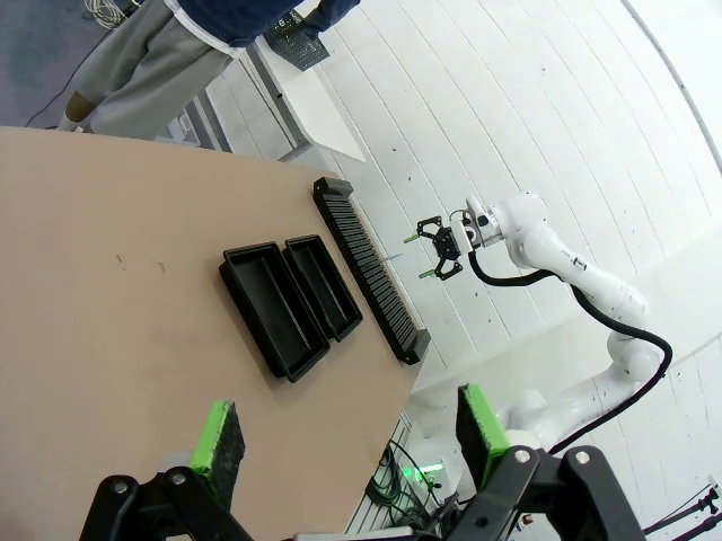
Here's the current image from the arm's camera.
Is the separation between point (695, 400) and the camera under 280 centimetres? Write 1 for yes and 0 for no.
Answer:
1
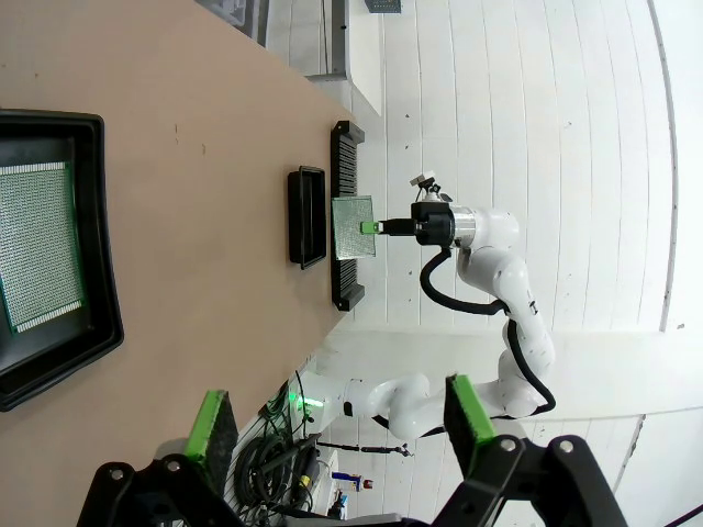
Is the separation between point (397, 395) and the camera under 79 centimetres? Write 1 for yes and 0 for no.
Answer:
0
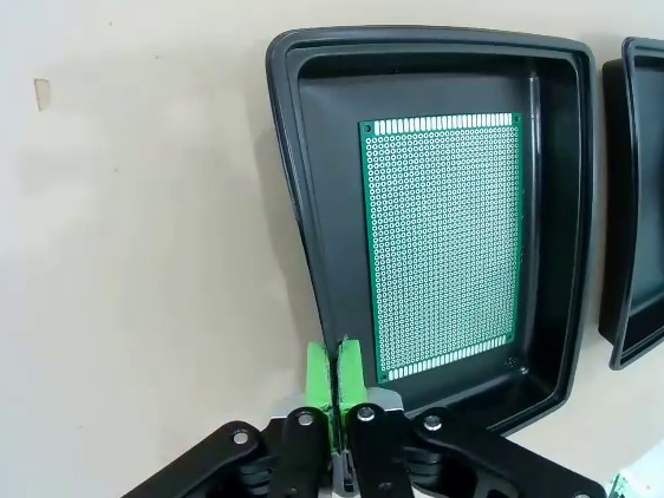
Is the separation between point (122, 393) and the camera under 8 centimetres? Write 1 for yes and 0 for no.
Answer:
0
